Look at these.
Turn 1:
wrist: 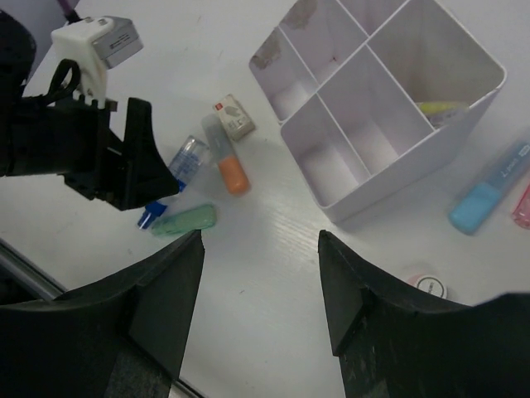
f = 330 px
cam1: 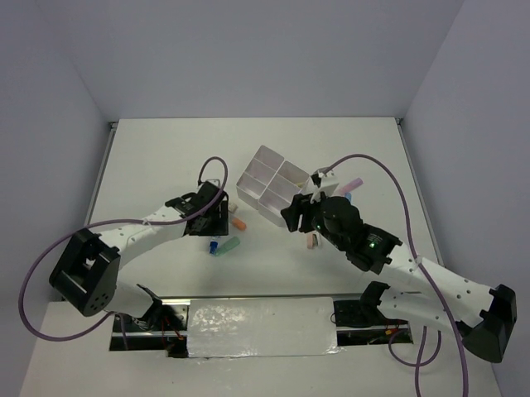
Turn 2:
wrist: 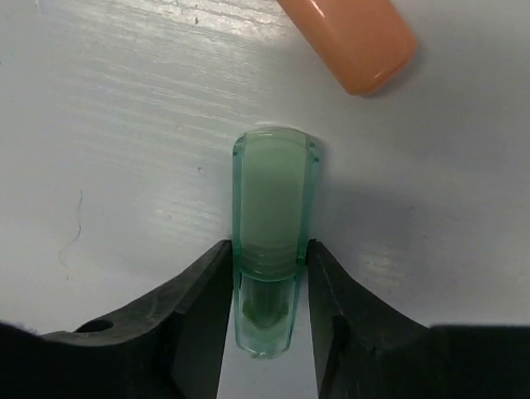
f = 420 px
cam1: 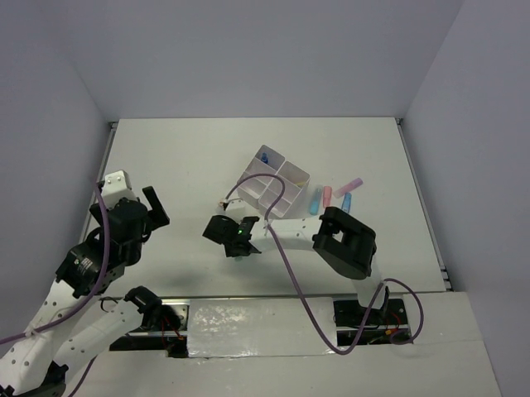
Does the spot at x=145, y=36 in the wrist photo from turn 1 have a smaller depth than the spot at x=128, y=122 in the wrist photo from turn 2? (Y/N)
N
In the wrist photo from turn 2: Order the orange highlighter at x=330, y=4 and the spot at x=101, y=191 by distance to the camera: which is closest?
The orange highlighter at x=330, y=4
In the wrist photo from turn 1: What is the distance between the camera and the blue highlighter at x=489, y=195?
29.0cm
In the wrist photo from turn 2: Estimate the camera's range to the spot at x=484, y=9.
11.6cm
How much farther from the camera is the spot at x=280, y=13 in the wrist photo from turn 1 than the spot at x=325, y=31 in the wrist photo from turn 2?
33.7cm
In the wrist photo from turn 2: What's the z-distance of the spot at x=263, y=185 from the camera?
12.9cm
